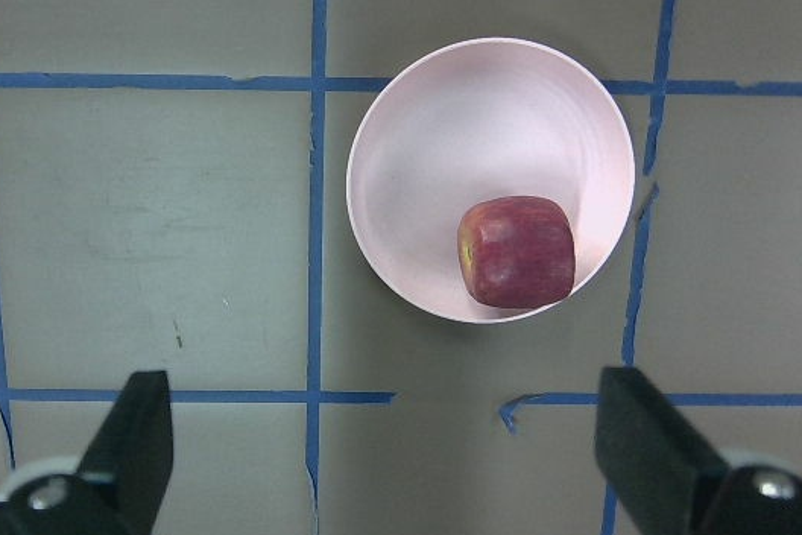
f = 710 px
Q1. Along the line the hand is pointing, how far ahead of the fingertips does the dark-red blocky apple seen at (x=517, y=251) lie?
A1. 28.2 cm more.

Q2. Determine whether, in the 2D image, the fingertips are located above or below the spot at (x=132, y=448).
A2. In the 2D image, the fingertips are above the spot at (x=132, y=448).

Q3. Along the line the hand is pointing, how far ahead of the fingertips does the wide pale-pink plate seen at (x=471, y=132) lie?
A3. 35.2 cm more.

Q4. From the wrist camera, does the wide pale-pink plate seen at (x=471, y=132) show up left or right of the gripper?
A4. Should be right.

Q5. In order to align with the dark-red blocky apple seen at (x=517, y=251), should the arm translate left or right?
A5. Easy: right.

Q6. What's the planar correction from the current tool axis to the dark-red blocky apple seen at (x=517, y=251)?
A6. It's 9.8 cm right and 4.2 cm down in the gripper's frame.

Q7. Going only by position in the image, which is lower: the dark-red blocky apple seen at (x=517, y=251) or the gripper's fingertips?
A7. The gripper's fingertips are lower in the image.

